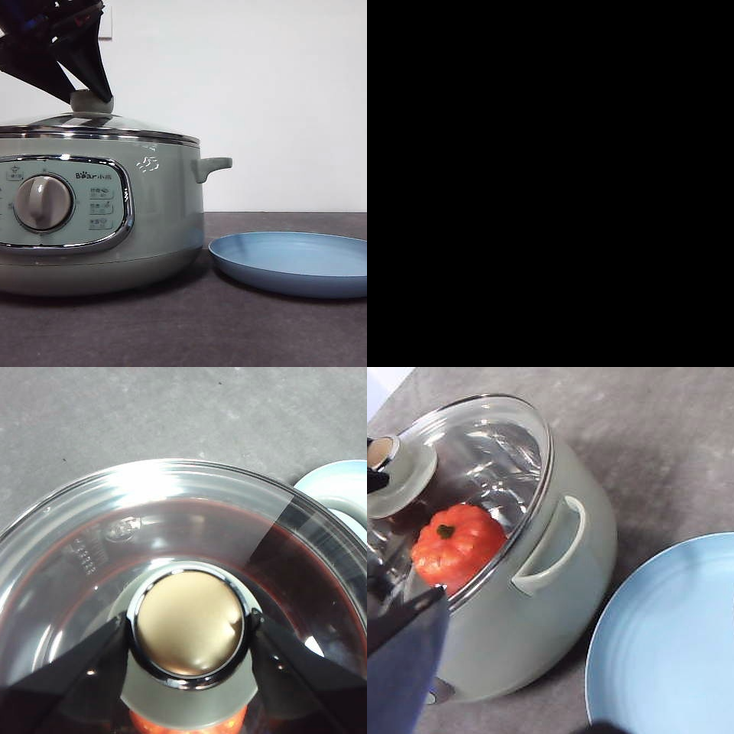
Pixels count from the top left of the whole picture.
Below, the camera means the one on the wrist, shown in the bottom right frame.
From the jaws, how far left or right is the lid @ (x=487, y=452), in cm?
10 cm to the left
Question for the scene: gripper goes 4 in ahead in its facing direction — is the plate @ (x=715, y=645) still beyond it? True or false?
true
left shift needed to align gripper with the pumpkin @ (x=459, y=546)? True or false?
true
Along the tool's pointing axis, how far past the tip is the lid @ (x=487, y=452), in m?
0.34 m
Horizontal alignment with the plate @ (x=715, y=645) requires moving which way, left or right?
right
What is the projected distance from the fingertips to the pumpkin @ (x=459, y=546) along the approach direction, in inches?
9 in
